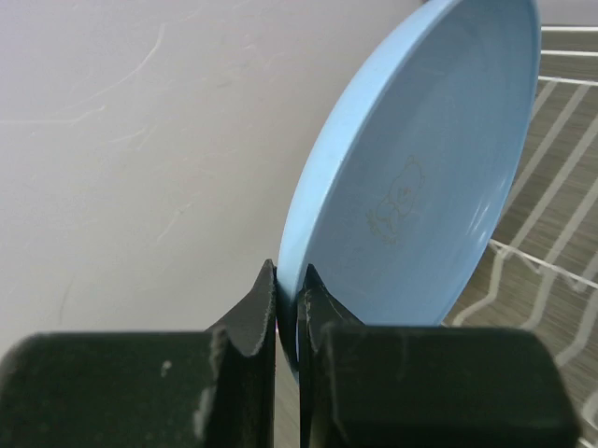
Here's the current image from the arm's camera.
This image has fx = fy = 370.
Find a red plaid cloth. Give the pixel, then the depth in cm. not found
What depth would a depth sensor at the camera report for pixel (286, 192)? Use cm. 51 cm
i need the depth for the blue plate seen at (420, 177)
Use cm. 19 cm
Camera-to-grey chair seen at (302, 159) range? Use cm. not found
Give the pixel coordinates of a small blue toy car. no small blue toy car in view
